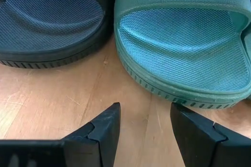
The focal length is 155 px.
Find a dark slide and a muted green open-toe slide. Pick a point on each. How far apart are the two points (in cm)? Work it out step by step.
Dark slide: pixel (40, 26), depth ≈ 12.1 cm
Muted green open-toe slide: pixel (183, 48), depth ≈ 10.8 cm
Offset in the image plane ≈ 11.0 cm
Depth offset = 12.1 - 10.8 = 1.3 cm
Distance = sqrt(offset in the image plane^2 + depth offset^2) = sqrt(11.0^2 + 1.3^2) = 11.1 cm
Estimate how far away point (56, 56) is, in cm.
11.4
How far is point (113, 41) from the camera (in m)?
0.141
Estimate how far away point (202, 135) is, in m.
0.062
